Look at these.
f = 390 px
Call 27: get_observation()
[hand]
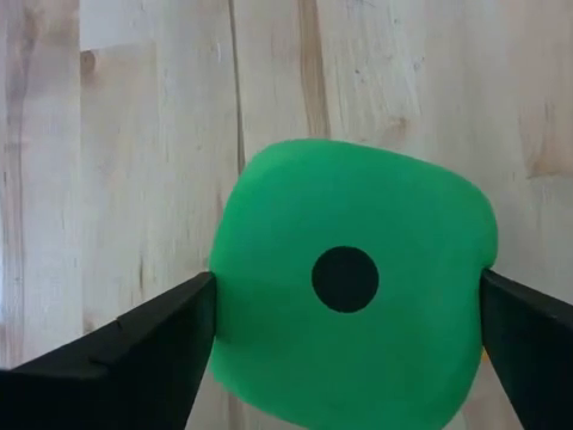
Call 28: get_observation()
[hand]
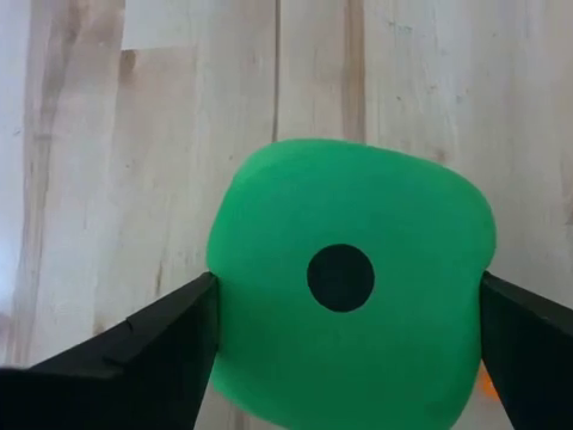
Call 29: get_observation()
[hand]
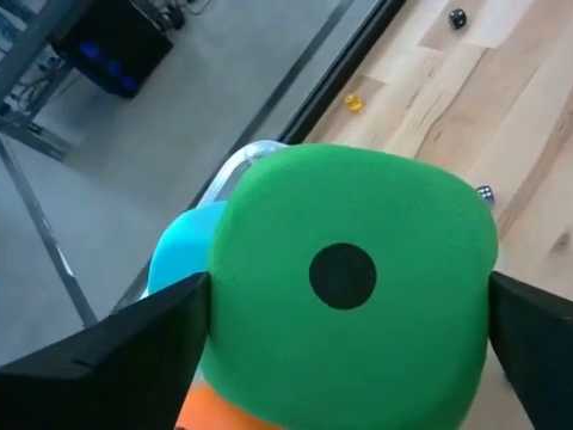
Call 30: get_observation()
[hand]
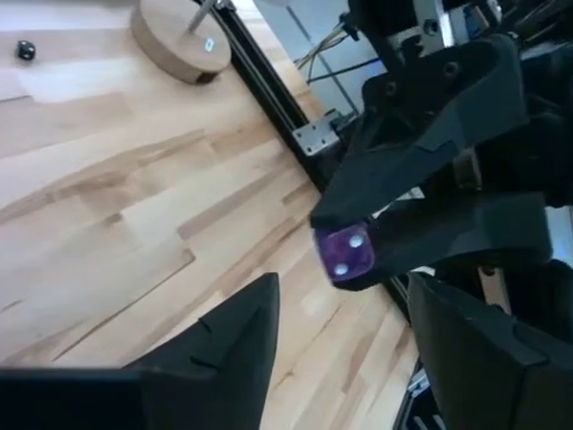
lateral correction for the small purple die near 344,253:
Left 0.2 centimetres
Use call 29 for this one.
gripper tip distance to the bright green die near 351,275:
1.3 centimetres
